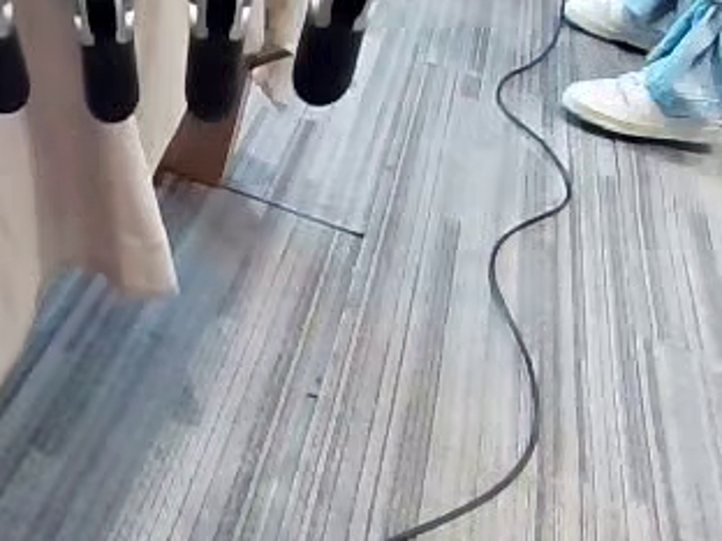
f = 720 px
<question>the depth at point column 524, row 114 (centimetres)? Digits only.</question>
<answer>125.6</answer>
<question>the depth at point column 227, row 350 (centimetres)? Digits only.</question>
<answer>75.0</answer>
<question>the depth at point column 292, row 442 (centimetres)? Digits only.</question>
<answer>69.4</answer>
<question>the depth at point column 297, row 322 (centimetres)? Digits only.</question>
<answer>80.5</answer>
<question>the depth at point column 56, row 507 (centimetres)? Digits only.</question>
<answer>57.7</answer>
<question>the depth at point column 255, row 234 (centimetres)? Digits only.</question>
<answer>88.9</answer>
